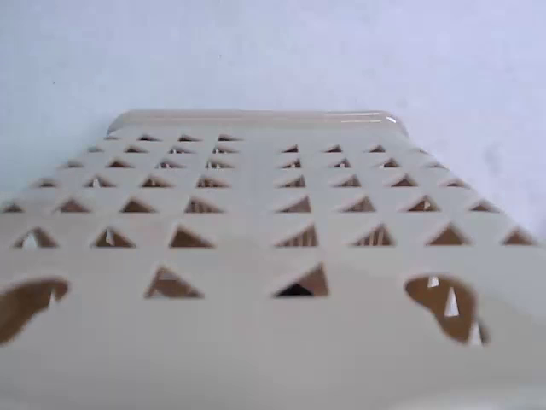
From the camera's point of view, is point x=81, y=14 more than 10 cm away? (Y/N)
Y
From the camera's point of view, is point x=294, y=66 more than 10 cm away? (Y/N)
Y
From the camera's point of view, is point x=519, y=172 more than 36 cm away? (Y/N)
N
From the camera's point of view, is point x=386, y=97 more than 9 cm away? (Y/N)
Y
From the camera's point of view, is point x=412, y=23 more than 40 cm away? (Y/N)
N
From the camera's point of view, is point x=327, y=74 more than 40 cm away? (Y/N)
N
